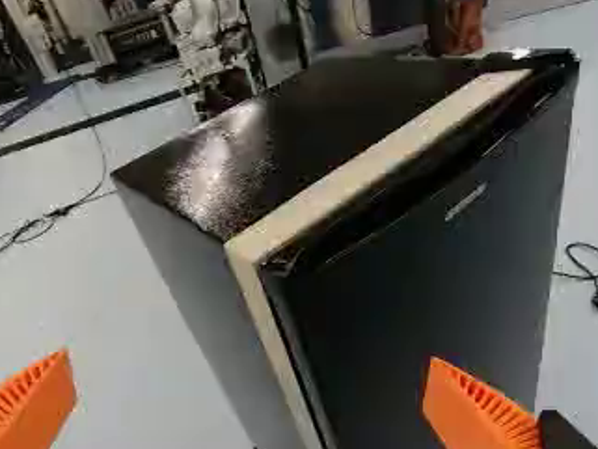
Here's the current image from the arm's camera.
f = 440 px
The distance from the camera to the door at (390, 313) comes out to 46.6 centimeters.
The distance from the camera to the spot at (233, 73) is 309.4 centimeters.
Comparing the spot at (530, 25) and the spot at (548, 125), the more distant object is the spot at (530, 25).
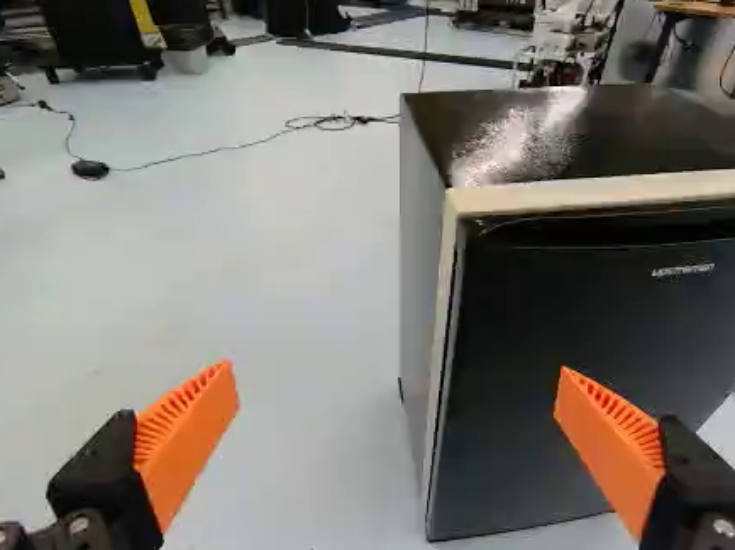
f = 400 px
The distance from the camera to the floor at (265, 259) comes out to 166.0 centimeters.
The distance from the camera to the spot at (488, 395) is 50.6 centimeters.
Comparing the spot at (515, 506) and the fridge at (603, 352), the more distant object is the spot at (515, 506).
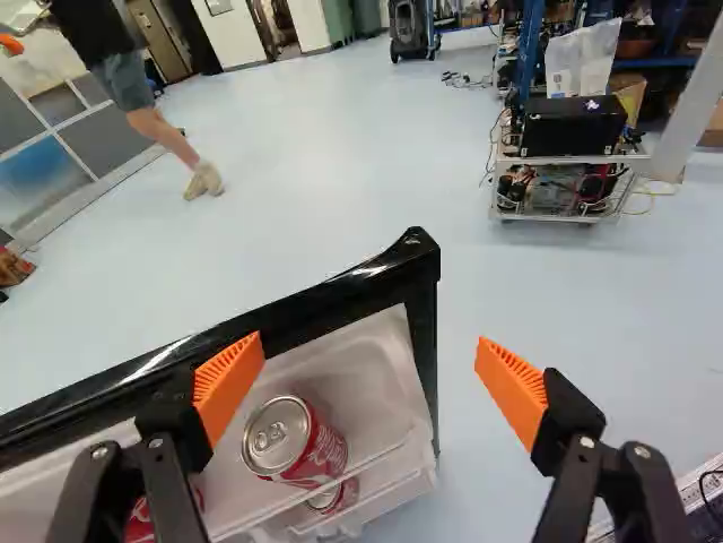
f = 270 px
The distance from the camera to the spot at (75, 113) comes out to 252.2 centimeters.
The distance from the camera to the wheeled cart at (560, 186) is 113.9 centimeters.
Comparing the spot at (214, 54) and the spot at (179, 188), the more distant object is the spot at (214, 54).
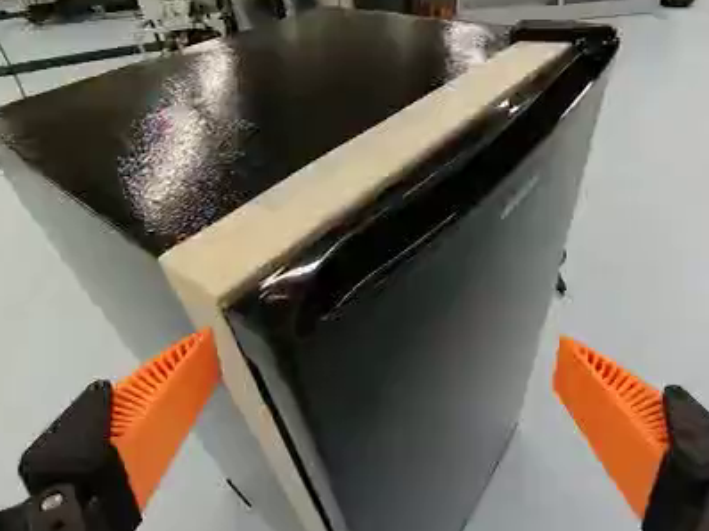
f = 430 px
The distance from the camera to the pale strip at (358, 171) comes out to 25.8 centimeters.
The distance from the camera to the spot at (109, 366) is 119.4 centimeters.
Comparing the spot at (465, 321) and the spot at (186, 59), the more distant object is the spot at (186, 59).
